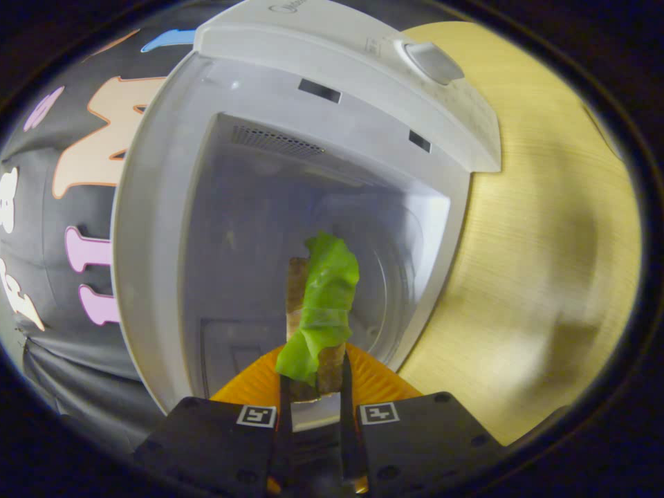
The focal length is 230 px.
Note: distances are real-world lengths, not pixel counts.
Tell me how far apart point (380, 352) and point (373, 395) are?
0.127 metres

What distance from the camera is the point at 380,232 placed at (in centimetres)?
21.4

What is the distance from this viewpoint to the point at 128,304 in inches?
2.81

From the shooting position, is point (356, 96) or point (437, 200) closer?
point (356, 96)

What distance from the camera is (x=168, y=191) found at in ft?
0.236

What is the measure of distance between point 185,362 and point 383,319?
0.169 metres

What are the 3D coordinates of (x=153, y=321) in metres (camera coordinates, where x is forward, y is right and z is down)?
(0.081, -0.091, 0.042)

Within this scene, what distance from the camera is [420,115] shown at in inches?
4.18

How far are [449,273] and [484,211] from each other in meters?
0.076

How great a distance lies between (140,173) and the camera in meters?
0.061

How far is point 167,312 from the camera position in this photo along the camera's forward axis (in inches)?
3.33

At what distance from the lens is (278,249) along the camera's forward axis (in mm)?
333

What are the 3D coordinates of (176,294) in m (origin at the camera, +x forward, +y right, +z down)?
(0.086, -0.075, 0.025)

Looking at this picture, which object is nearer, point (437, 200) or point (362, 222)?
point (437, 200)

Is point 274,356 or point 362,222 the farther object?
point 362,222

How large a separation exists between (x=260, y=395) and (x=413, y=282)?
0.152 meters

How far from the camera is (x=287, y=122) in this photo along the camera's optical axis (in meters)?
0.088

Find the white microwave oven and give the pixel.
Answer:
[311, 173]
